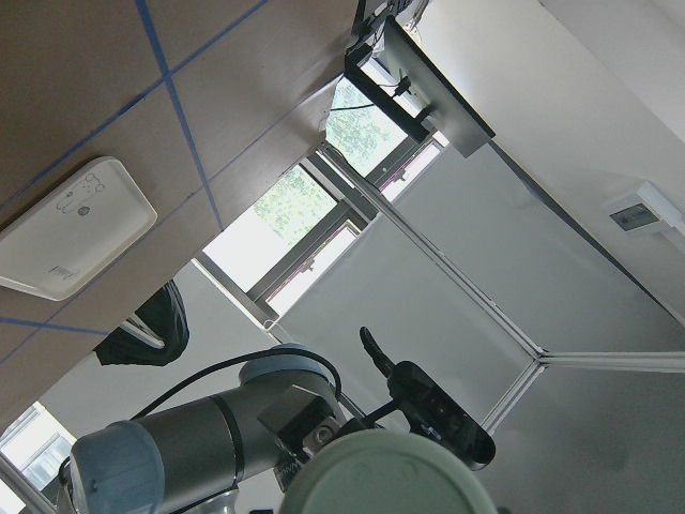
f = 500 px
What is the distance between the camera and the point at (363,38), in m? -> 1.270 m
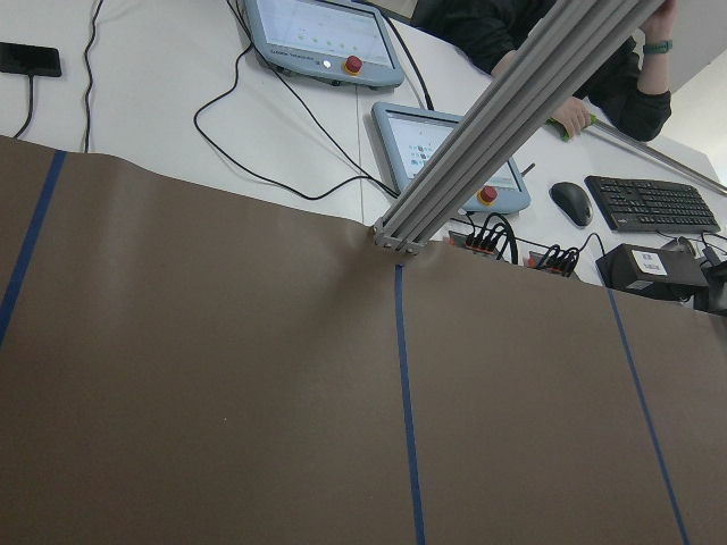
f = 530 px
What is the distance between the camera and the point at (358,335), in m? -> 0.607 m
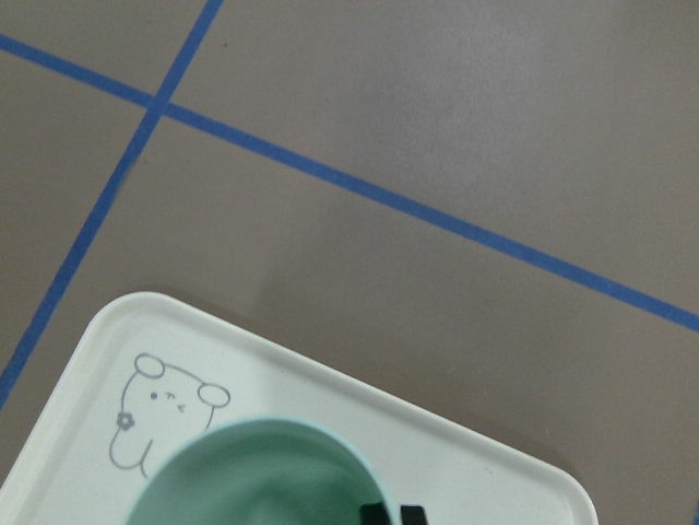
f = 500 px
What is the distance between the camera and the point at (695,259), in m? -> 0.320 m
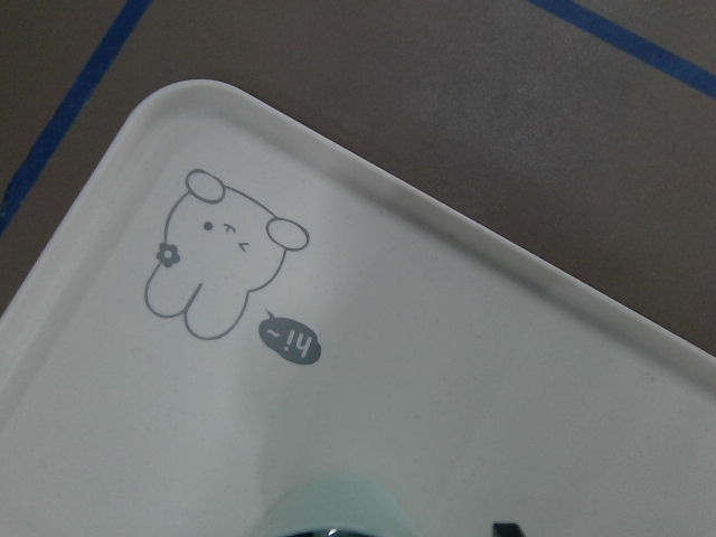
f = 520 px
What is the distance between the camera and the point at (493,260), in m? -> 0.222 m
